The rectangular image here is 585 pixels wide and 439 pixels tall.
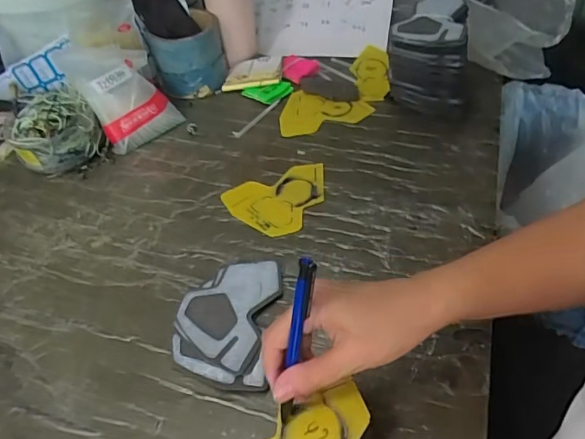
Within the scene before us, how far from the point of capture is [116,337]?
0.485 meters

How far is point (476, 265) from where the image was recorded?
1.189 ft

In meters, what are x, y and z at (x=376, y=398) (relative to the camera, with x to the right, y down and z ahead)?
(0.072, 0.153, 0.422)

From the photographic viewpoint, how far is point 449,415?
16.02 inches

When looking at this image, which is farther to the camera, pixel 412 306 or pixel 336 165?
pixel 336 165

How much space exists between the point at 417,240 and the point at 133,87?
1.372 feet

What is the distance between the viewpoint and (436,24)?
24.28 inches

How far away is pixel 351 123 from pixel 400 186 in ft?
0.457

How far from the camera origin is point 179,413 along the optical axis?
42.9 cm

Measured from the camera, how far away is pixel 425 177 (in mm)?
599

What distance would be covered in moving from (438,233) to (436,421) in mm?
205

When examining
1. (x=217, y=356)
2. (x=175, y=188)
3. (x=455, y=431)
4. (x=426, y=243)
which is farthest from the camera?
(x=175, y=188)

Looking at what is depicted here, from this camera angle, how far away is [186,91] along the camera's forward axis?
74.3 centimetres

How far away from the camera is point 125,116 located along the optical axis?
648mm

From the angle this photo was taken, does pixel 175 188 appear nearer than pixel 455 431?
No

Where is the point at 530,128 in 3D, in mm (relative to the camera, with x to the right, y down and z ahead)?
(487, -188, 994)

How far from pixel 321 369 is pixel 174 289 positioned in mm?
236

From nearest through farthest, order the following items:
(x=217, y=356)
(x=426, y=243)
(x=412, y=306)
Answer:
(x=412, y=306)
(x=217, y=356)
(x=426, y=243)

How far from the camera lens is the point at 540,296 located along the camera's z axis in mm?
379

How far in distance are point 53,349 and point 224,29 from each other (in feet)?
1.709

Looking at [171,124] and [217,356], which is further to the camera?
[171,124]

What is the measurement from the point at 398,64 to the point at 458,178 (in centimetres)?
17.3

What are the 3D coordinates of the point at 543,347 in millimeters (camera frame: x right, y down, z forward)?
(280, 142, 553)
